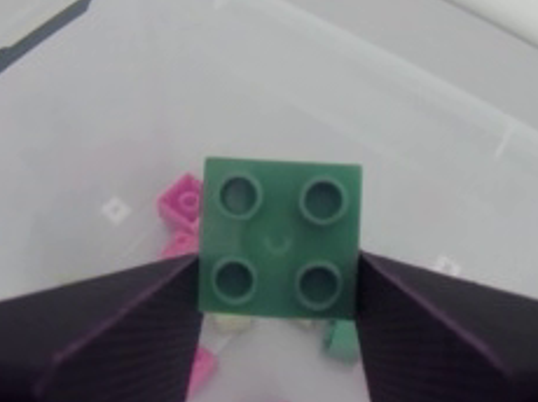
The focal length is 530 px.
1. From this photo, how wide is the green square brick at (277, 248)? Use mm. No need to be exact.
30
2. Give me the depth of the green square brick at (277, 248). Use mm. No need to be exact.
99
